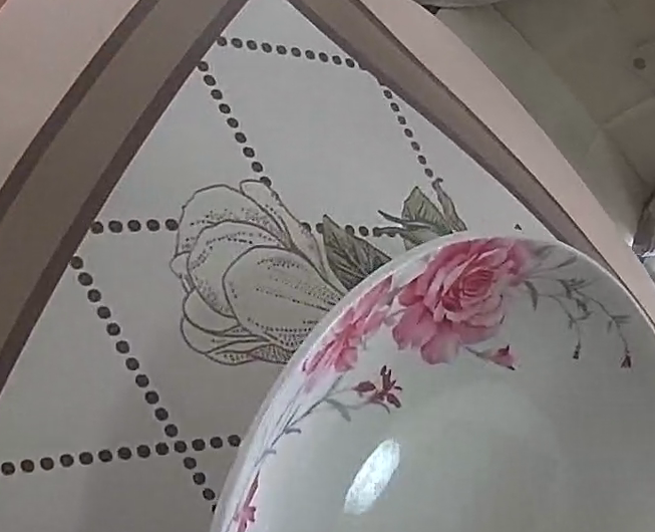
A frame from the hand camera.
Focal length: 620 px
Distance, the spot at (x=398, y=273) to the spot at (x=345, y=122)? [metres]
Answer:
0.059 m
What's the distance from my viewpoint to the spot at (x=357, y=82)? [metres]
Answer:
0.189 m
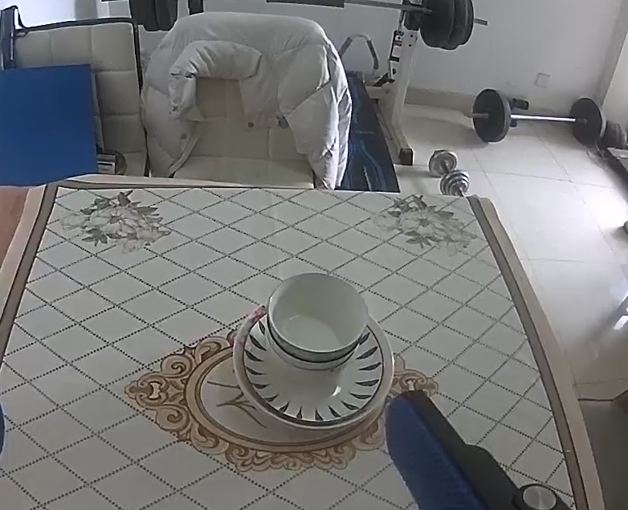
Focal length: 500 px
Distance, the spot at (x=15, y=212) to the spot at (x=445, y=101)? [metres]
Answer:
2.435 m
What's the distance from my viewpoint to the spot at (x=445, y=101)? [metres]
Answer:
2.651 m
